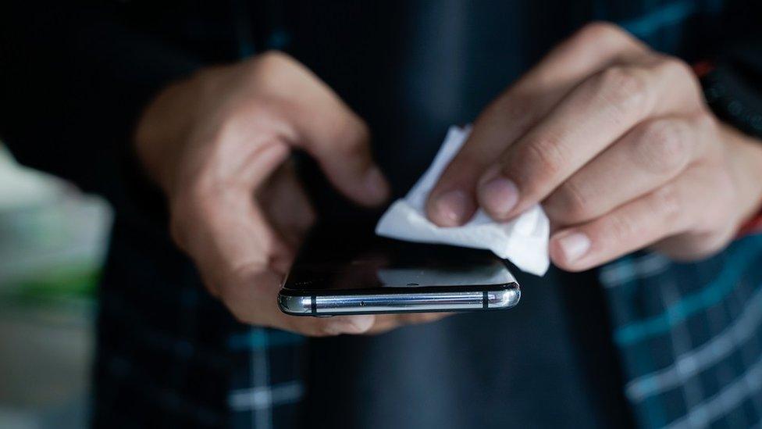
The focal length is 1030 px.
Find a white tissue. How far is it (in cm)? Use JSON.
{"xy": [477, 230], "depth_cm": 34.7}
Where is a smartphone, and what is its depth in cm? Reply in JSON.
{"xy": [393, 276], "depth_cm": 32.3}
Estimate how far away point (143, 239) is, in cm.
48.9
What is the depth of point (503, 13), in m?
0.414
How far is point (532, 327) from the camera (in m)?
0.409
